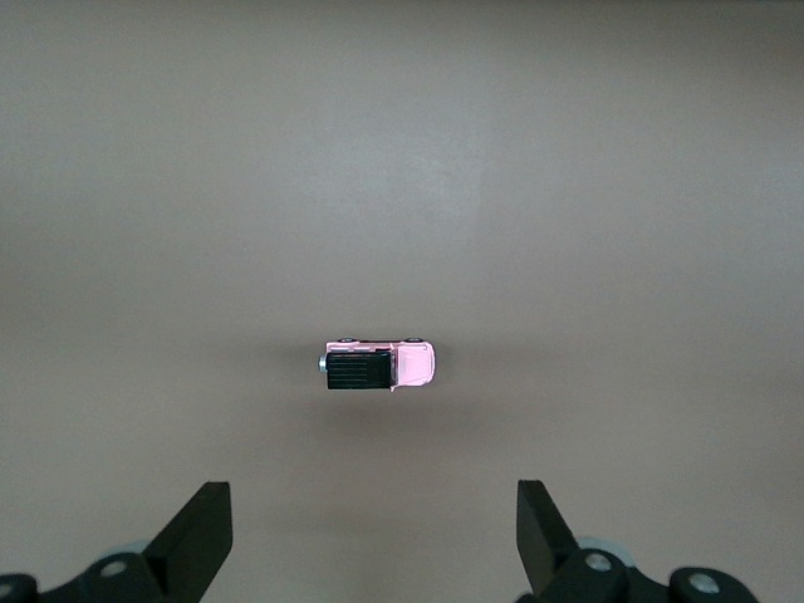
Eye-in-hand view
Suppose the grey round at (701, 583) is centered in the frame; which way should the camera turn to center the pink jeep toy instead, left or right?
left
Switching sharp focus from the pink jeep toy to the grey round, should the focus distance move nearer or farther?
nearer
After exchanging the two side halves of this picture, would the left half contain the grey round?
yes
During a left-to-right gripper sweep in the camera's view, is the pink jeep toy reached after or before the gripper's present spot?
before
